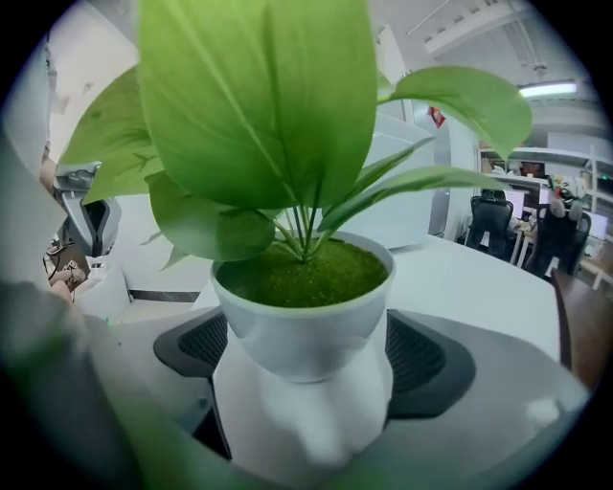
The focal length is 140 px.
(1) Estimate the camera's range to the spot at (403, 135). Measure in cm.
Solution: Around 19.7 cm.
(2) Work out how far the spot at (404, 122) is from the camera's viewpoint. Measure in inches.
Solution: It's roughly 7.5 in from the lens.
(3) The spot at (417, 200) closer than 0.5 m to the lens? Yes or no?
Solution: yes
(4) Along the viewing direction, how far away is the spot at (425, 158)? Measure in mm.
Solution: Somewhere near 217 mm.
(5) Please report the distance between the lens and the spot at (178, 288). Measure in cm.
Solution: 107.0 cm, roughly.
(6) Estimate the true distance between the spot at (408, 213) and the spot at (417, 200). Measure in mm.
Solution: I'd say 36 mm.
